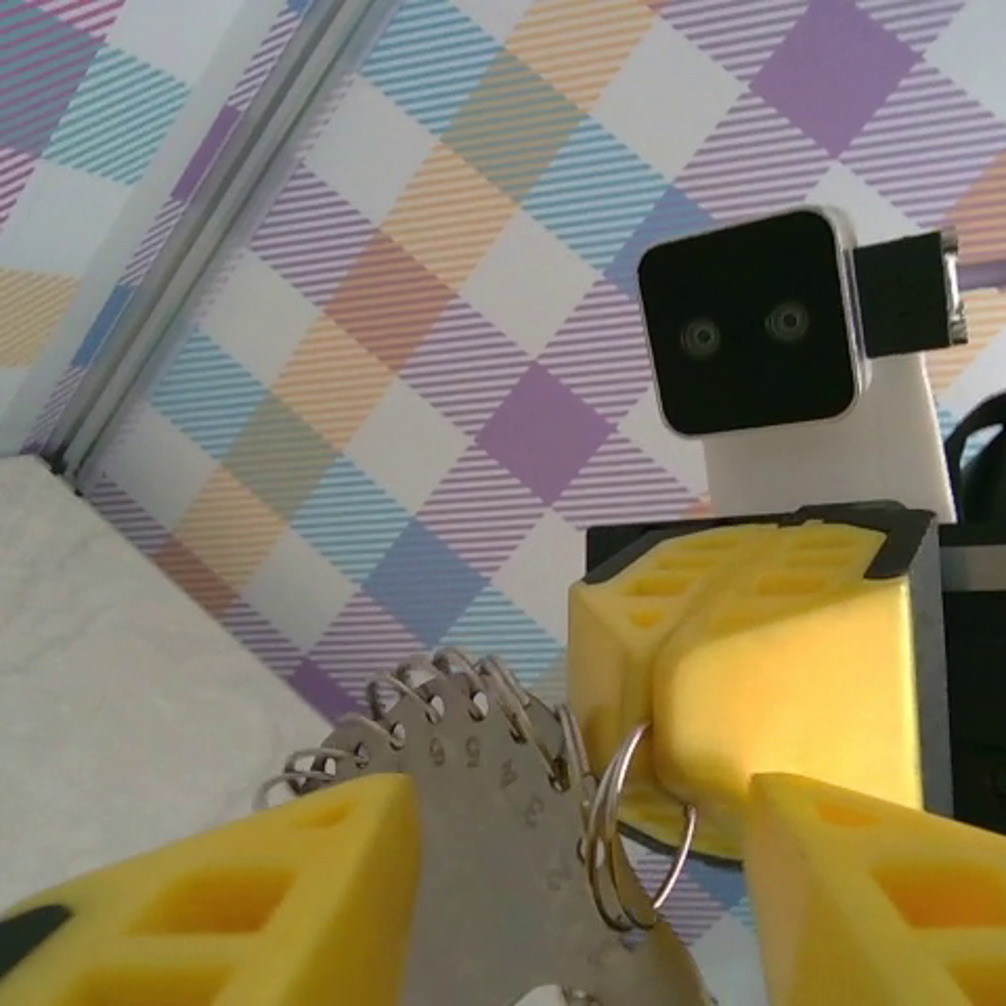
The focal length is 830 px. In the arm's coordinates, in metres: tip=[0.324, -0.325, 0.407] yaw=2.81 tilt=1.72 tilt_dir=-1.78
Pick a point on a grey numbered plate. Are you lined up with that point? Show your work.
Grey numbered plate: pixel (510, 923)
Where the gripper would land, going straight down: (582, 817)
Offset right in the picture ≈ 0.006 m, ignoring height (the point only appears left of the landing spot because of the viewpoint)
Offset up in the picture ≈ 0.010 m, ignoring height (the point only appears below the landing spot because of the viewpoint)
Picture right, in the arm's axes = (cos(yaw), sin(yaw)) = (cos(2.81), sin(2.81)) = (-0.946, 0.326)
Picture up, in the arm's axes = (-sin(yaw), cos(yaw)) = (-0.326, -0.946)
Move = offset right * picture right + offset up * picture up = 0.006 * (-0.946, 0.326) + 0.010 * (-0.326, -0.946) = (-0.009, -0.008) m
New position = tip + move = (0.324, -0.325) + (-0.009, -0.008) = (0.315, -0.333) m
Length of the move = sqrt((-0.009)^2 + (-0.008)^2) = 0.012 m
Lined up (within 0.02 m)? 0.012 < 0.02, so yes
